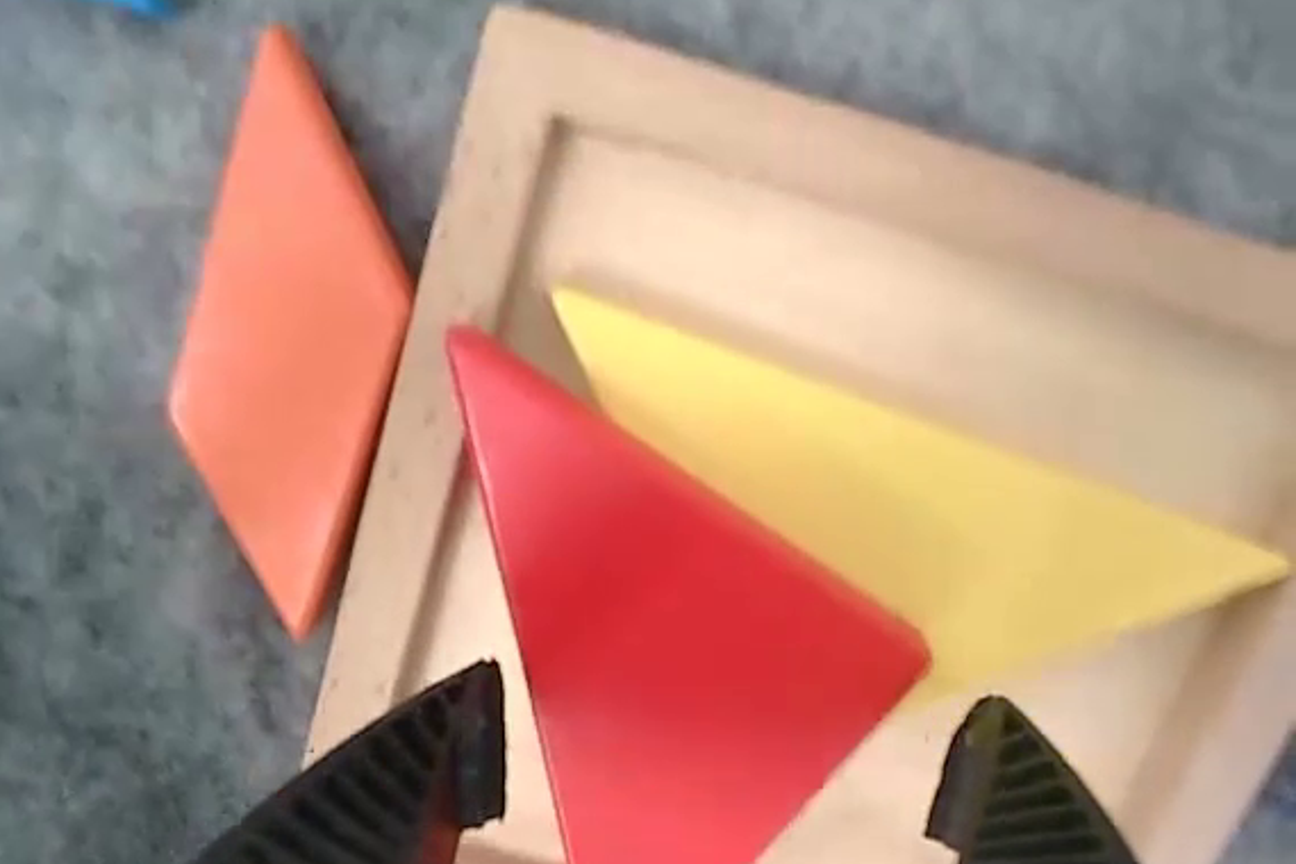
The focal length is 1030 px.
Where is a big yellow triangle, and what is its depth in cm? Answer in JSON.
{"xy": [1019, 562], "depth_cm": 12.9}
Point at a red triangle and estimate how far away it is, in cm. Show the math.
Pixel: (708, 671)
Opposite edges: (525, 672), (859, 594)
Apparent size = √((859 - 525)² + (672 - 594)²) = 343 px
Physical size ≈ 3.9 cm
Depth = focal length · physical size / apparent size = 1030 · 3.9 / 343 = 11.7 cm
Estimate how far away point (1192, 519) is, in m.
0.127
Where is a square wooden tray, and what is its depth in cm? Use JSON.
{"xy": [1092, 330], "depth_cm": 12.3}
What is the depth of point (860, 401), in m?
0.125
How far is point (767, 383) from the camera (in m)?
0.125
